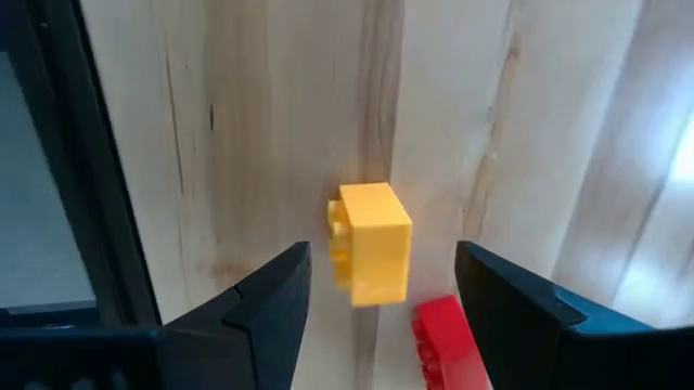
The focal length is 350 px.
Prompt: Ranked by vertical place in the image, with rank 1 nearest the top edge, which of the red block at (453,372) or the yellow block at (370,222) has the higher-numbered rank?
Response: the red block

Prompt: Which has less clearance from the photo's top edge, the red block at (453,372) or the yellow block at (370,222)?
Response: the yellow block

